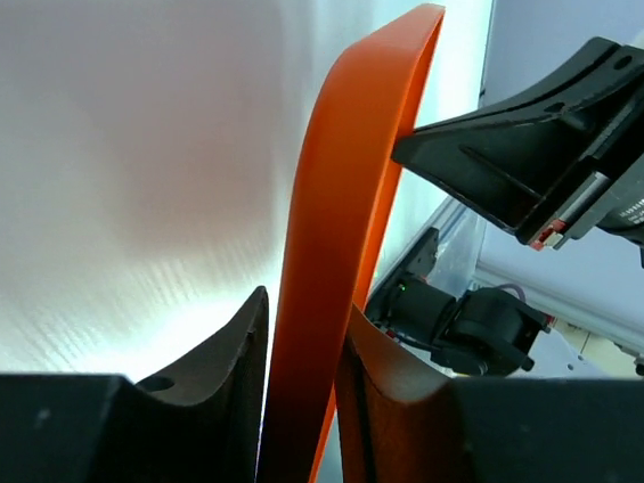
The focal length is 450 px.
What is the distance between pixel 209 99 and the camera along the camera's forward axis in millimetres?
211

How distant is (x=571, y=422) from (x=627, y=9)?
59.4 centimetres

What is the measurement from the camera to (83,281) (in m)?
0.192

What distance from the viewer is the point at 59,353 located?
0.196 metres

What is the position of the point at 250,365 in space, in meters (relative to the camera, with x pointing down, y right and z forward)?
(0.022, -0.013, 0.081)

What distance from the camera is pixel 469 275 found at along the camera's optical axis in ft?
2.748

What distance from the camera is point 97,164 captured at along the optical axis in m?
0.177

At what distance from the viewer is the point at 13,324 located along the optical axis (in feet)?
0.567

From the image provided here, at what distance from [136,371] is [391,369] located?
20.2 cm

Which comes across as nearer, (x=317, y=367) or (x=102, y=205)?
(x=317, y=367)

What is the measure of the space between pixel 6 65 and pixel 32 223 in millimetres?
57

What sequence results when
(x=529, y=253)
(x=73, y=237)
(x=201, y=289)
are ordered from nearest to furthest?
(x=73, y=237) < (x=201, y=289) < (x=529, y=253)

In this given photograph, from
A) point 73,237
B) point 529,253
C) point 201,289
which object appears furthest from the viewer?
point 529,253

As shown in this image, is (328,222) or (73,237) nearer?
(328,222)

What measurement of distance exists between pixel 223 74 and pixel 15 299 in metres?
0.133

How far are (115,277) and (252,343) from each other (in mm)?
139

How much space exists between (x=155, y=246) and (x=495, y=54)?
53.2cm

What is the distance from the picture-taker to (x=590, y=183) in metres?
0.219

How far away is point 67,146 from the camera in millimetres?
164

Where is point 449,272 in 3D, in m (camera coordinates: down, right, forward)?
(0.049, 0.200, 0.710)

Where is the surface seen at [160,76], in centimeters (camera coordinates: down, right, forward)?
(-6.9, -6.8, 18.5)

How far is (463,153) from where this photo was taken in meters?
0.233

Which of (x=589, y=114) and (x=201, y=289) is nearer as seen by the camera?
(x=589, y=114)
